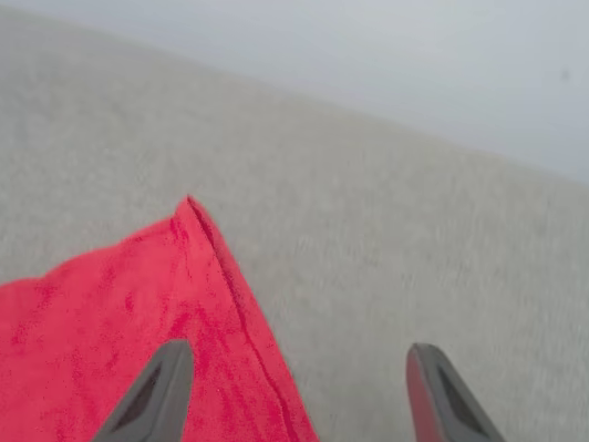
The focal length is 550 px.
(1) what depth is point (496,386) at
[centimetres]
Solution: Depth: 27.6 cm.
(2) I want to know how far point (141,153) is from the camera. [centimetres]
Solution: About 36.7 cm.
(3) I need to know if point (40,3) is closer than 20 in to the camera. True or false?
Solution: false
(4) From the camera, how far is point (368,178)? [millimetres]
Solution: 361 mm.
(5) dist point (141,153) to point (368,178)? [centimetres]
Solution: My estimate is 15.0 cm.
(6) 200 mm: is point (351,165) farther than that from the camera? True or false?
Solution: true
